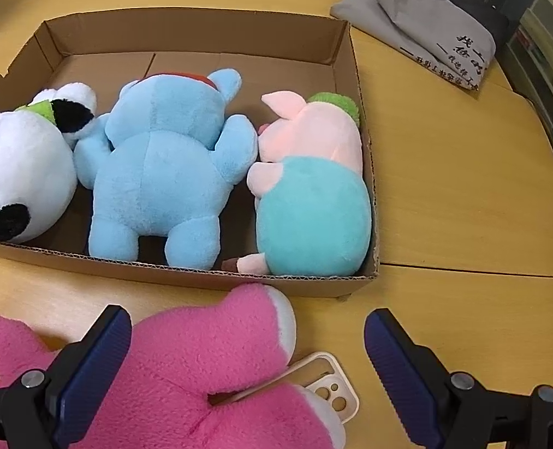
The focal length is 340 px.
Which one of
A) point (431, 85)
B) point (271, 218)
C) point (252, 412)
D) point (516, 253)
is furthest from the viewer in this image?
point (431, 85)

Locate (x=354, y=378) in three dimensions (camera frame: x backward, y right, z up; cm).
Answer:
(-30.0, 7.8, -15.0)

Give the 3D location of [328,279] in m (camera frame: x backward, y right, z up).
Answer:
(-0.251, 0.040, -0.041)

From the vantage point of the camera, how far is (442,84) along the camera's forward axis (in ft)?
1.638

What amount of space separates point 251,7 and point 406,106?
12.83 inches

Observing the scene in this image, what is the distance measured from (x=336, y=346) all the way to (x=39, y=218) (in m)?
0.298

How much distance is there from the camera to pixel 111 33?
0.390 m

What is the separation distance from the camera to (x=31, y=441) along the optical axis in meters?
0.046

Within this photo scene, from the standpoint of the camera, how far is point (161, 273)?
25.6 centimetres

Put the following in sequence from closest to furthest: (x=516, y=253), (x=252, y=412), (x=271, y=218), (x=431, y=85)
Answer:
1. (x=252, y=412)
2. (x=271, y=218)
3. (x=516, y=253)
4. (x=431, y=85)

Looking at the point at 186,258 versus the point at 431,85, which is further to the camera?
the point at 431,85

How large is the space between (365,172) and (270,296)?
140 mm

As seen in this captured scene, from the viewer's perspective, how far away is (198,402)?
21.4 centimetres

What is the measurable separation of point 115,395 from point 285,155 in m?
0.230

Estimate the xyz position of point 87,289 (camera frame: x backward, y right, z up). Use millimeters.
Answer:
(-297, -189, -68)

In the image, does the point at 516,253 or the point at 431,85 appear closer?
the point at 516,253

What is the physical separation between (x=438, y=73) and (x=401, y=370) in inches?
22.62

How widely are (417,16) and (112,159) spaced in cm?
58.5

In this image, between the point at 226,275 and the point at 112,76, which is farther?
the point at 112,76

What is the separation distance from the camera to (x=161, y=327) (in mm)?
215

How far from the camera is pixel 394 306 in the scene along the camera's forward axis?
334 millimetres

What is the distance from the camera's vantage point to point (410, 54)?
0.505 m

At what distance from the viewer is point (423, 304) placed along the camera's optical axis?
33.9cm
